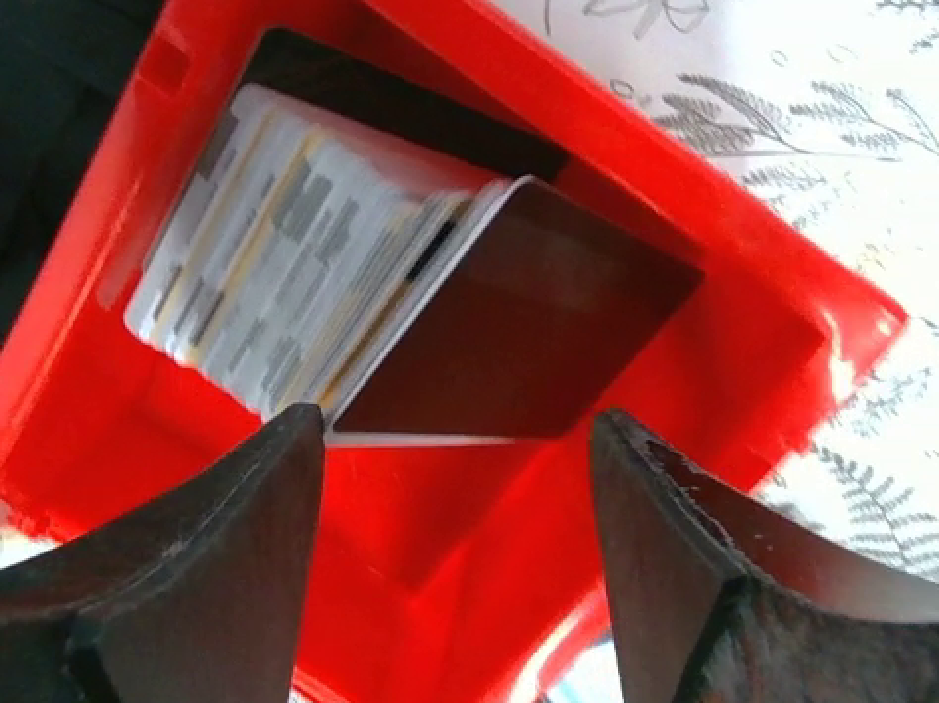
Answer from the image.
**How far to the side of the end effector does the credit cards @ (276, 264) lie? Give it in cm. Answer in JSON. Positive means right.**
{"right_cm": -3.2}

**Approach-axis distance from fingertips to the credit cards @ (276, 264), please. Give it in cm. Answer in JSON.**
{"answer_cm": 2.3}

